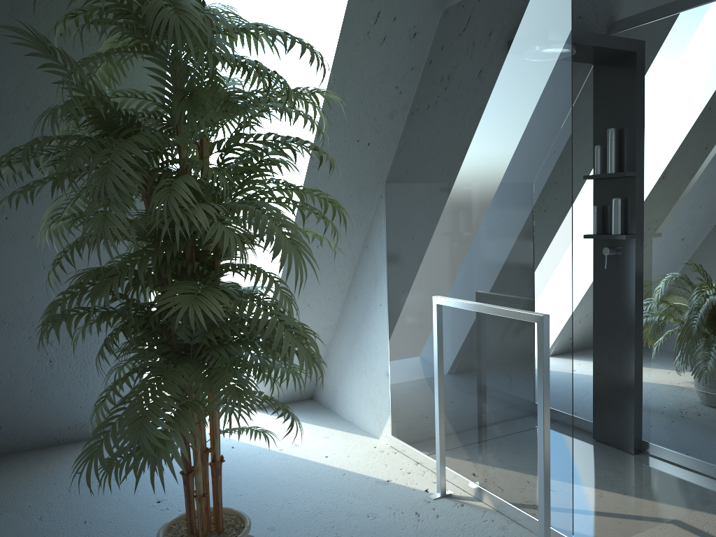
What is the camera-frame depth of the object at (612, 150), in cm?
298.3
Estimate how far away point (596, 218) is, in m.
3.09
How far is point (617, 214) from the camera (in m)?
2.98
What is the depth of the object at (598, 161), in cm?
305.5
